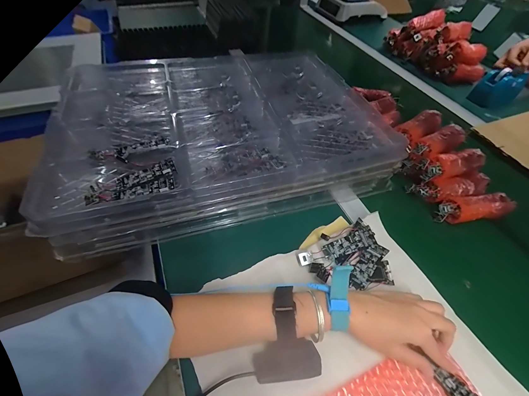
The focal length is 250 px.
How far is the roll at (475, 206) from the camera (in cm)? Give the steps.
Edge pixels: (434, 212), (516, 205)
Actual span ≈ 13.9 cm
Apparent span = √((516 − 434)² + (212 − 205)²) = 82 px
Distance = focal length × actual span ÷ apparent span = 250 × 13.9 ÷ 82 = 42.4 cm
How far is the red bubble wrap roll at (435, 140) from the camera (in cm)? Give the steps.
Edge pixels: (412, 154), (462, 128)
Actual span ≈ 10.6 cm
Apparent span = √((462 − 412)² + (154 − 128)²) = 56 px
Distance = focal length × actual span ÷ apparent span = 250 × 10.6 ÷ 56 = 47.3 cm
